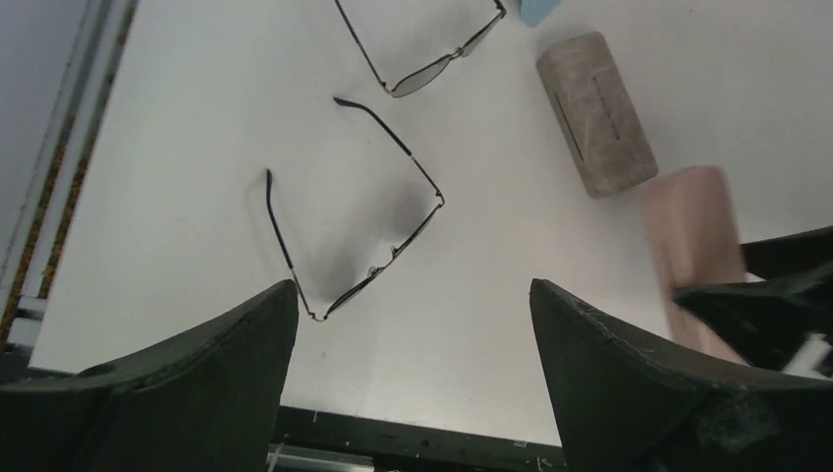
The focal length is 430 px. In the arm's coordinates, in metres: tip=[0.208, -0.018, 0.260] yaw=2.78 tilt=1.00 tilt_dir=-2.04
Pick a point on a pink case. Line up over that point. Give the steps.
Pink case: at (687, 206)
Spot straight below the gripper: (372, 287)
Error right in the image ≈ 0.214 m
Error up in the image ≈ 0.056 m
Image right, in the arm's axes = (cos(yaw), sin(yaw)) = (cos(2.78), sin(2.78)) = (-0.935, 0.354)
Image up, in the arm's axes = (-sin(yaw), cos(yaw)) = (-0.354, -0.935)
Move = error right × image right + error up × image up = 0.214 × (-0.935, 0.354) + 0.056 × (-0.354, -0.935) = (-0.220, 0.023) m
Goal = tip + move = (0.208, -0.018) + (-0.220, 0.023) = (-0.012, 0.005) m
Distance to move = √((-0.220)² + 0.023²) = 0.221 m
Lined up before moving (within 0.02 m)? 0.221 ≥ 0.02, so no
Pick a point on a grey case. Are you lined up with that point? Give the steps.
Grey case: at (577, 66)
Spot straight below the gripper: (372, 287)
Error right in the image ≈ 0.196 m
Error up in the image ≈ 0.215 m
Image right, in the arm's axes = (cos(yaw), sin(yaw)) = (cos(2.78), sin(2.78)) = (-0.935, 0.354)
Image up, in the arm's axes = (-sin(yaw), cos(yaw)) = (-0.354, -0.935)
Move = error right × image right + error up × image up = 0.196 × (-0.935, 0.354) + 0.215 × (-0.354, -0.935) = (-0.259, -0.132) m
Goal = tip + move = (0.208, -0.018) + (-0.259, -0.132) = (-0.051, -0.150) m
Distance to move = √((-0.259)² + (-0.132)²) = 0.291 m
Lined up (within 0.02 m)? 0.291 ≥ 0.02, so no
